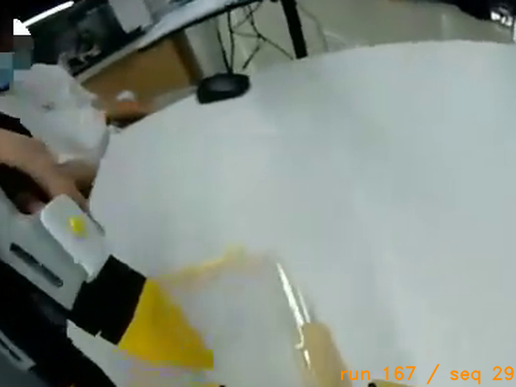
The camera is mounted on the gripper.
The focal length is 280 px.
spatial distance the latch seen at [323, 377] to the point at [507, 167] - 304 mm
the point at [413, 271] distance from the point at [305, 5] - 3298 mm
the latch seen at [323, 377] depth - 172 mm
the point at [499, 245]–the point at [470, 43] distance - 573 mm
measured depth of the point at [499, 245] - 188 mm
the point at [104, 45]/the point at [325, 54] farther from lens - the point at [104, 45]
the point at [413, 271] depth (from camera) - 201 mm
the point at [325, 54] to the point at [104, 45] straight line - 1701 mm
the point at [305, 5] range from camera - 2649 mm
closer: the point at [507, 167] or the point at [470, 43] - the point at [507, 167]
